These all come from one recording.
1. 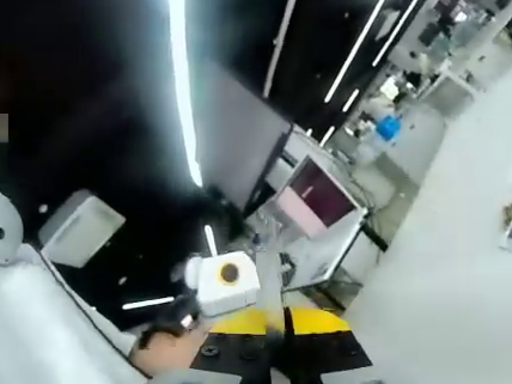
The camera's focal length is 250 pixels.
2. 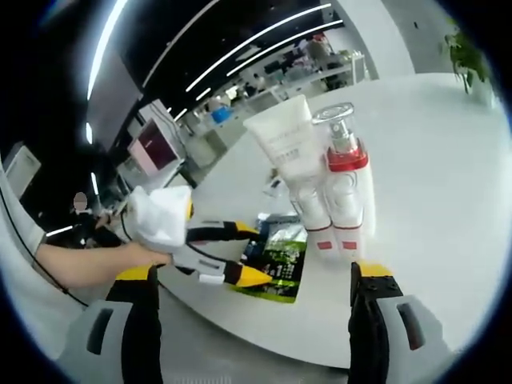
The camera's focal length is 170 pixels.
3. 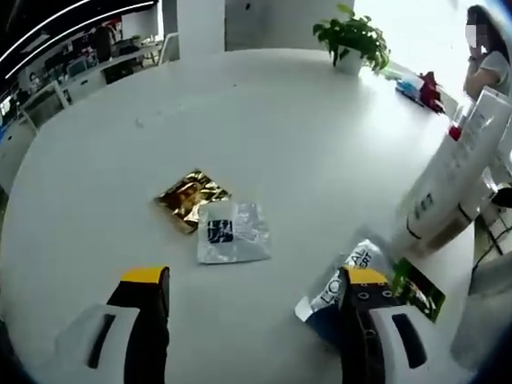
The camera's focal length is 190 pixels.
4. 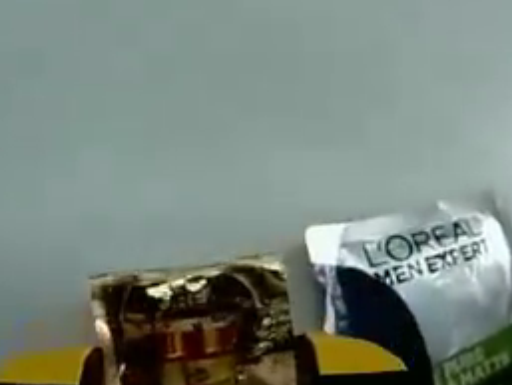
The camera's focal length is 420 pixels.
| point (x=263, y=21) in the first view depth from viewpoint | 2.56 metres |
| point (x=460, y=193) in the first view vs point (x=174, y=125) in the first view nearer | point (x=460, y=193) in the first view |
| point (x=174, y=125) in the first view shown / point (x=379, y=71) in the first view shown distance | 3.92 metres |
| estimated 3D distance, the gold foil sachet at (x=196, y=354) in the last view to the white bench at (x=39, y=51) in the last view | 0.16 metres |
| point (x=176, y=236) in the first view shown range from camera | 4.50 metres |
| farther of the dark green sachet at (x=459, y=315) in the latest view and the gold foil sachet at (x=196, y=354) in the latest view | the dark green sachet |
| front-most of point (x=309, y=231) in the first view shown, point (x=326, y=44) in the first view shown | point (x=309, y=231) in the first view shown |
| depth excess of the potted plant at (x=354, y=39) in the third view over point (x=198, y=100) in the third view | 0.17 metres |
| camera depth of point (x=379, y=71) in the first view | 4.12 metres |
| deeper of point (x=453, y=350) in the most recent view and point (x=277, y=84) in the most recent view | point (x=277, y=84) in the most recent view |
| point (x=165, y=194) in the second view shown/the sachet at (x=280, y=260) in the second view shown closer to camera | point (x=165, y=194) in the second view shown |
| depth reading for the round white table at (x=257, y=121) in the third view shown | 0.30 metres |
